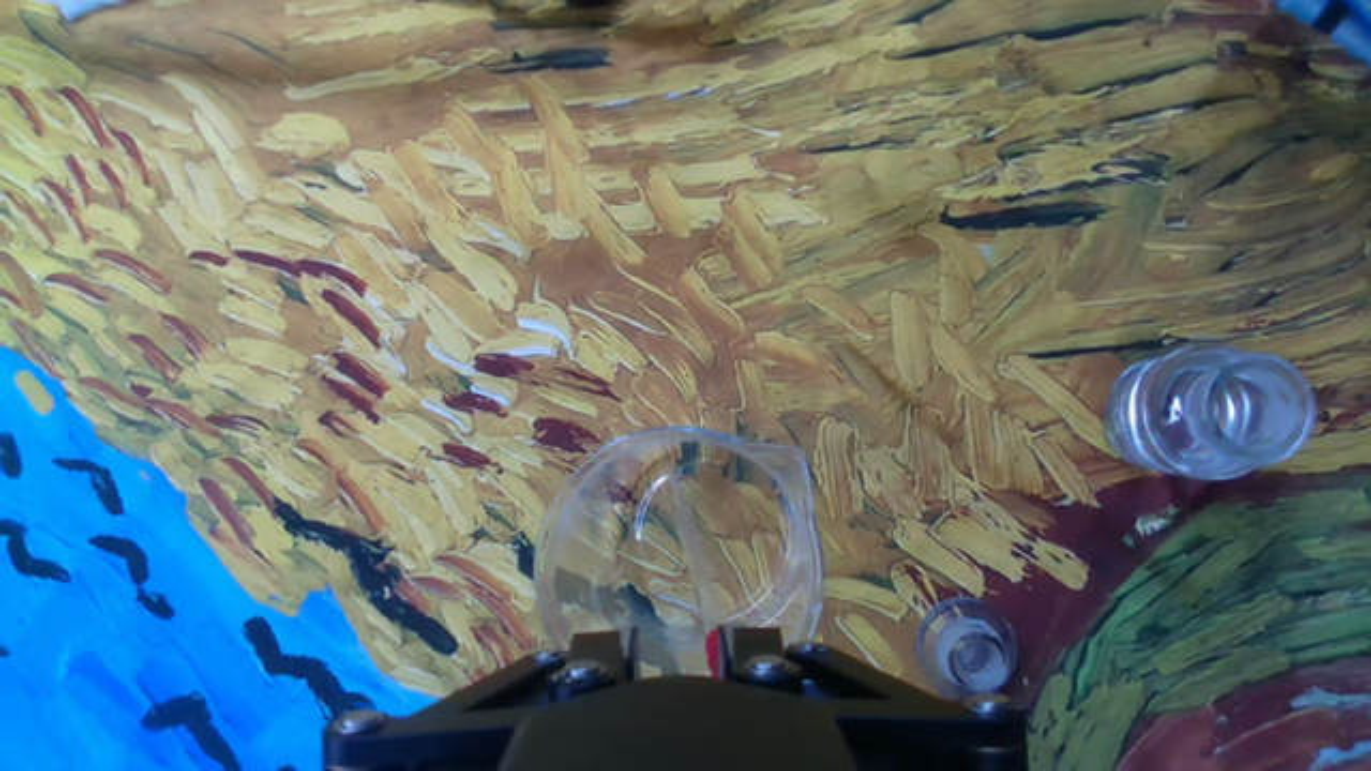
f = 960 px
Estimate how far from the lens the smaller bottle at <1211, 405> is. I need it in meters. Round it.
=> 0.31 meters.
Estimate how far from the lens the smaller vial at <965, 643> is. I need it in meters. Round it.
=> 0.38 meters.
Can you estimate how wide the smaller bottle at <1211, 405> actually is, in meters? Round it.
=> 0.05 meters.
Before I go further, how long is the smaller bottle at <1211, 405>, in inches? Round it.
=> 3 inches.
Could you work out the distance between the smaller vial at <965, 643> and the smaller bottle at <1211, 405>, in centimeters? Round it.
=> 13 centimeters.
